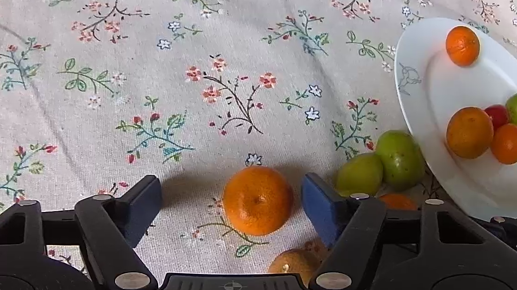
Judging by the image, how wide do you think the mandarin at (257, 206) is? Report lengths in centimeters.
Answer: 3.3 cm
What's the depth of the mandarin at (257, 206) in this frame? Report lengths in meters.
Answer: 0.146 m
